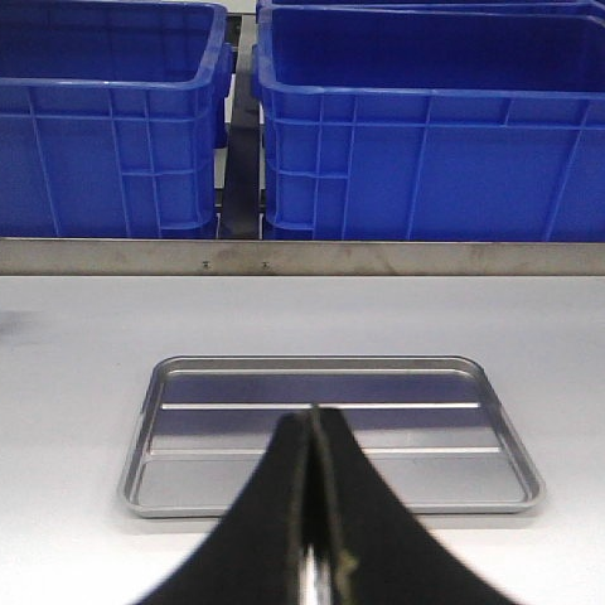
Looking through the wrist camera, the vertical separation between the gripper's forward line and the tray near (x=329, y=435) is 13 millimeters up.
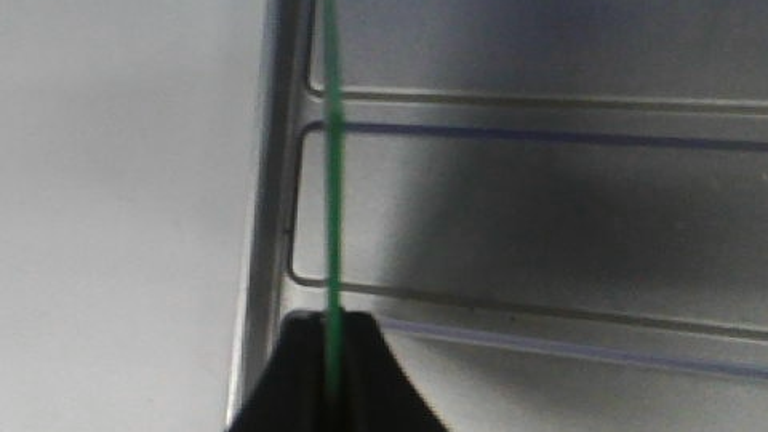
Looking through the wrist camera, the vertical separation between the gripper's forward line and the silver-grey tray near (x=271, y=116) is 15 millimeters up.
